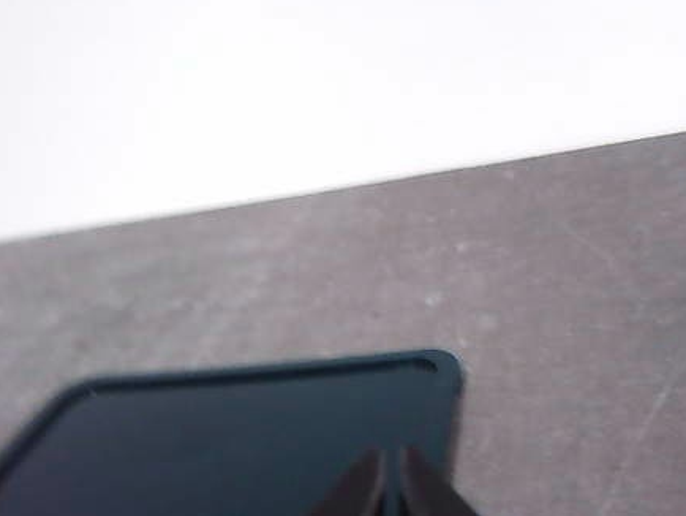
How far away from the viewer does the surface at <109, 26> sit?
Answer: About 726 millimetres.
Where along the depth axis is the surface at <346, 73>, counting from the camera?
Answer: About 706 millimetres.
How far away does the surface at <203, 233> sit from the point where this was shot?
Answer: About 723 millimetres.
whether the surface at <560, 502> is farther from the viewer than the surface at <546, 413>
Answer: Nope.
Give the depth of the surface at <497, 117> relative to the camera.
Answer: About 700 millimetres.
More than 900 millimetres between the camera and the surface at <508, 11>?
Answer: Nope.
For the log: distance between the surface at <560, 502> and the surface at <508, 11>?
Answer: About 491 millimetres.
